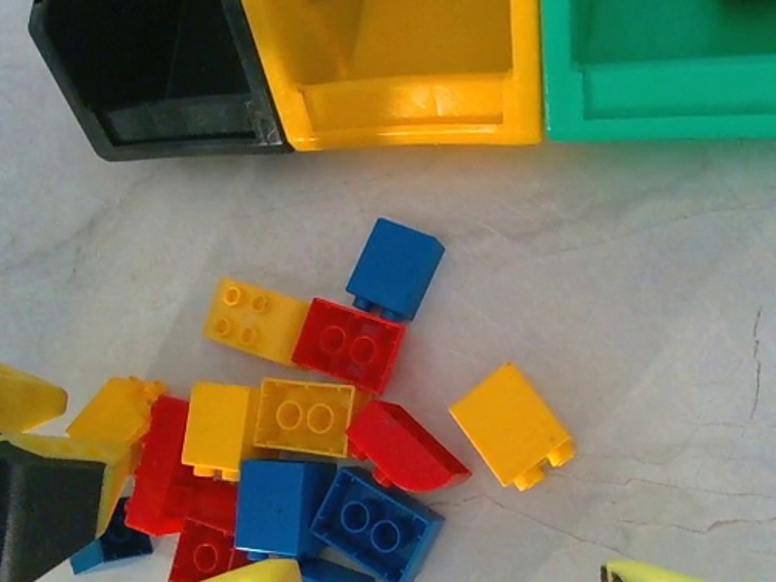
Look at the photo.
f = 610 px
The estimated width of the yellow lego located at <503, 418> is 0.031 metres.
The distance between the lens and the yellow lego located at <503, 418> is 0.238 metres.
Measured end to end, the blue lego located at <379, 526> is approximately 0.050 metres.
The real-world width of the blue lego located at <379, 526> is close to 0.035 metres.
